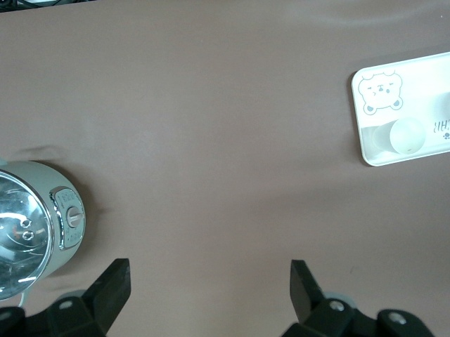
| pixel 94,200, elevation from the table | 0.0 centimeters |
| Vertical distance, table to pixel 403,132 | 8.3 centimeters |
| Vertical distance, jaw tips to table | 45.3 centimeters |
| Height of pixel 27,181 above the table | 13.0 centimeters |
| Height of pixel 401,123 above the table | 8.2 centimeters |
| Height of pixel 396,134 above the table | 8.3 centimeters |
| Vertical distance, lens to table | 61.2 centimeters |
